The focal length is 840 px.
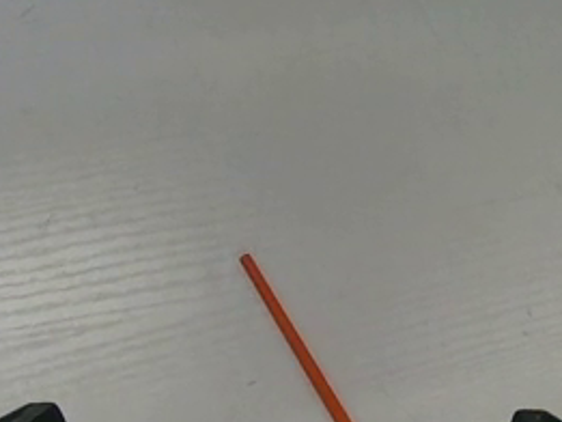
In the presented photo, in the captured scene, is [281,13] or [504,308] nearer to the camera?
[504,308]

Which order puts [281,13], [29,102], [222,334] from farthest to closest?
[281,13]
[29,102]
[222,334]

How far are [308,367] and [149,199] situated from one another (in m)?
0.086

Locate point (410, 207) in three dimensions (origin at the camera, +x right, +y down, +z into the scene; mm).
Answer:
(50, -1, 327)

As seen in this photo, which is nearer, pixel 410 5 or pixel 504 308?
pixel 504 308

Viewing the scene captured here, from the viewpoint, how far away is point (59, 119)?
326 millimetres

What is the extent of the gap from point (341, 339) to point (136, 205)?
90 millimetres

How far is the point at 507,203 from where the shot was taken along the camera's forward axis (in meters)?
0.331

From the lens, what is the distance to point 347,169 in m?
0.330

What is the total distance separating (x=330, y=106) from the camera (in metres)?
0.337

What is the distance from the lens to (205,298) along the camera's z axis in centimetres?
30.9

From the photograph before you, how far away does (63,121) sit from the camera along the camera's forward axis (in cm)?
32.6

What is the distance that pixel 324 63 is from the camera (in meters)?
0.343

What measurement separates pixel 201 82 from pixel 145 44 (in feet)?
0.087

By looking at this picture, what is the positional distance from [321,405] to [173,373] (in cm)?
5.5

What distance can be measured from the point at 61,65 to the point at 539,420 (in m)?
0.253

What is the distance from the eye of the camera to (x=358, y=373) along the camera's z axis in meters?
0.305

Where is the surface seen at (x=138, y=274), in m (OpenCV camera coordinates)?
(-0.052, 0.024, 0.309)

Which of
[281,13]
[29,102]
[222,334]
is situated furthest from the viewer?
[281,13]

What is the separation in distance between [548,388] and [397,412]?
0.059 meters

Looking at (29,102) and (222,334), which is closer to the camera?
(222,334)

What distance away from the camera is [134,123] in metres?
0.328

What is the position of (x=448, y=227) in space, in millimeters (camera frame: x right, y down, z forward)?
(65, 7, 326)
